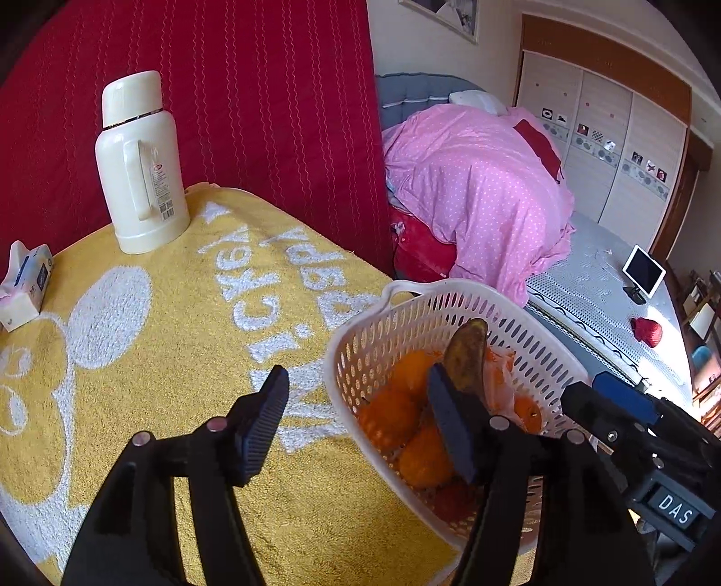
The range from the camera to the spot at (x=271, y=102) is 669 millimeters.
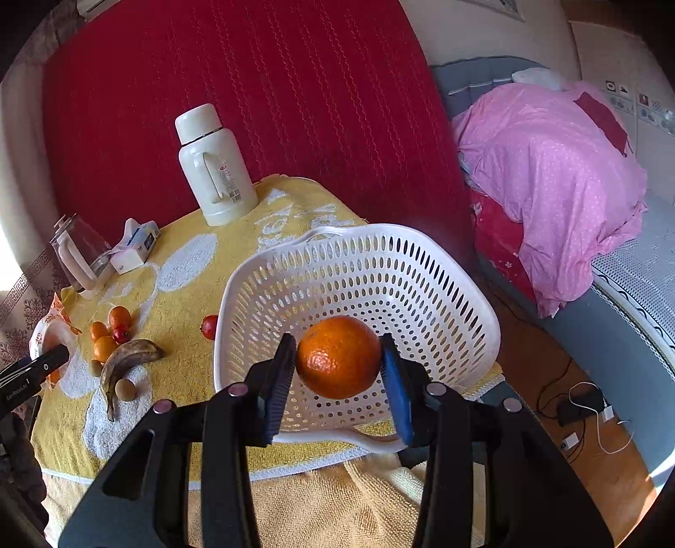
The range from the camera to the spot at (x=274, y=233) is 391 millimeters.
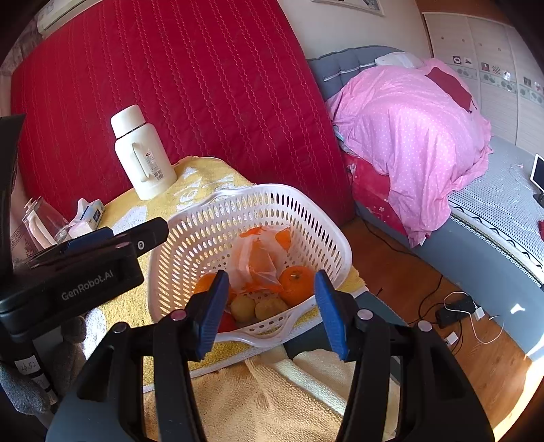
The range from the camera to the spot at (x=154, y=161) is 441 millimeters.
